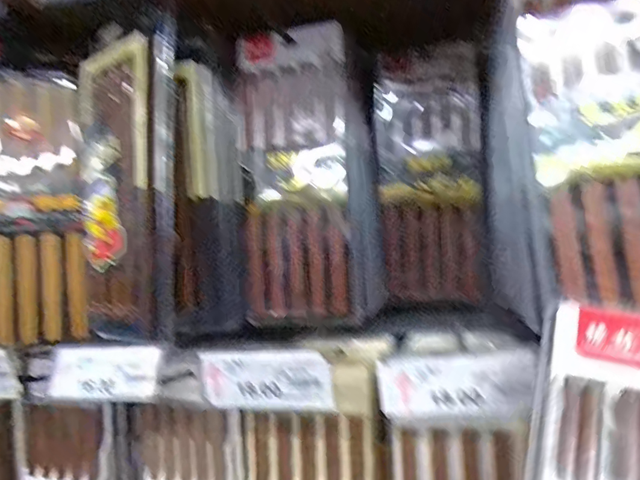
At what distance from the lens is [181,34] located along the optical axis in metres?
0.422

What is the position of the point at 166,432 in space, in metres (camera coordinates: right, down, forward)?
(-0.156, 0.194, 0.482)

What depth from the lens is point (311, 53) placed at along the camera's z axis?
0.474 m

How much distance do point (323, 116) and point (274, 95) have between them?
5.7 centimetres

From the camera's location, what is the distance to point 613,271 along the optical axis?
1.085ft

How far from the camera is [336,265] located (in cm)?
46.4

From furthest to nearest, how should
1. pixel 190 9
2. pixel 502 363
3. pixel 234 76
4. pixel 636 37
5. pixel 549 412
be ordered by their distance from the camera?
1. pixel 234 76
2. pixel 190 9
3. pixel 636 37
4. pixel 502 363
5. pixel 549 412

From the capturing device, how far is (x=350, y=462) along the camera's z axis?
1.375 feet

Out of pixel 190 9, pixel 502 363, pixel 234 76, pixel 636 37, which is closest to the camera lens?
pixel 502 363

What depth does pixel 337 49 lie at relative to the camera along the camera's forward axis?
1.568 feet

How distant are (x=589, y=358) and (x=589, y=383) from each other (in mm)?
22

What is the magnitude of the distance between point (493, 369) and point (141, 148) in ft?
1.032

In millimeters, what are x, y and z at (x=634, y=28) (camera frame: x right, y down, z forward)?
(224, -150, 340)

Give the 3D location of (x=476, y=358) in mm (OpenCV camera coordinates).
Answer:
(100, 76, 304)

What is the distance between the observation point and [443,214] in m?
0.538

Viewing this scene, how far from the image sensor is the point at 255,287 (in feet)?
1.592

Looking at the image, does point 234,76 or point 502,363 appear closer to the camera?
point 502,363

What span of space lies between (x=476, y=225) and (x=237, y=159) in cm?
27.1

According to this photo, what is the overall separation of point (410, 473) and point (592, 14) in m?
0.379

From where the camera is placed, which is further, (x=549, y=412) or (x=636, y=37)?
(x=636, y=37)

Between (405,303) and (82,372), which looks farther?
(405,303)

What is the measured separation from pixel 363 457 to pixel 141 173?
0.308 meters

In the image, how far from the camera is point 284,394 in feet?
1.101
